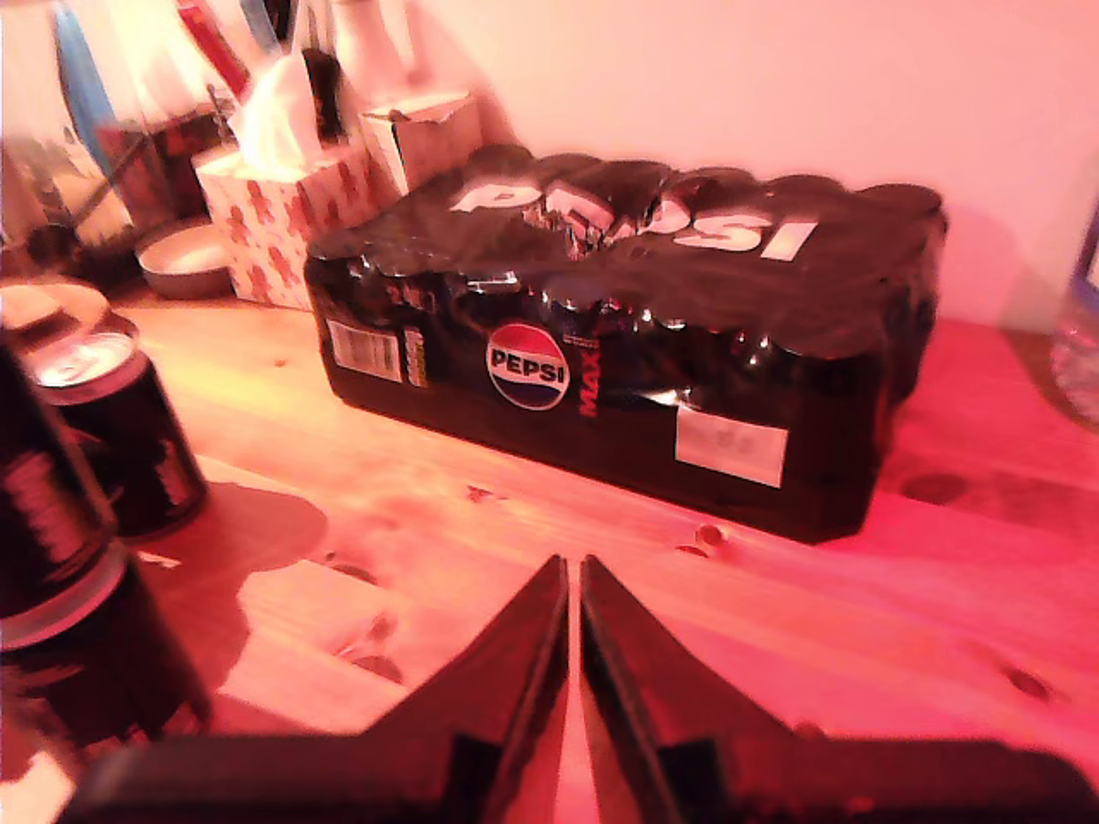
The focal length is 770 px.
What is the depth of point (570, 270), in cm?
47.7
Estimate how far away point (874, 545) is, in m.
0.438
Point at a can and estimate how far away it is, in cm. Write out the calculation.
Pixel: (105, 390)
Endpoints: (78, 343), (177, 524)
Size in the image = sqrt((177 - 78)**2 + (524 - 343)**2) = 206 px
Actual size ~ 12.3 cm
Depth = focal length * actual size / size in the image = 770 * 12.3 / 206 = 46.0 cm
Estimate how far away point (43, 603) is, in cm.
28.0
